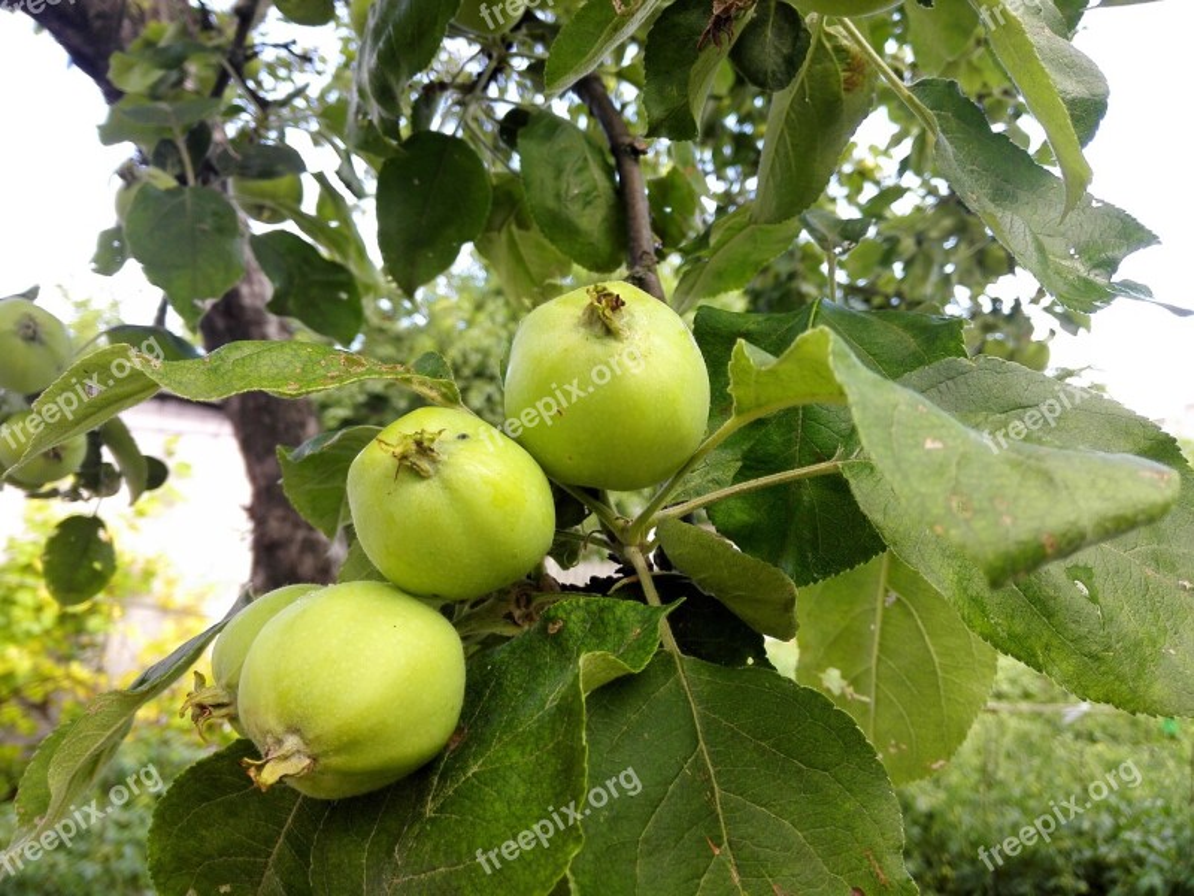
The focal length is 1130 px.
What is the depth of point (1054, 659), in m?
0.260
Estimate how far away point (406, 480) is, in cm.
24.0
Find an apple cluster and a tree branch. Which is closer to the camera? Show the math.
Apple cluster: at (452, 542), depth ≈ 24.1 cm
Tree branch: at (626, 182), depth ≈ 42.6 cm
Compare the depths: 24.1 < 42.6
Closer: apple cluster
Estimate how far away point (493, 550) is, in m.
0.247
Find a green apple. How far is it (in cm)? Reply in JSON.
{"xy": [351, 690], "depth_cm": 22.5}
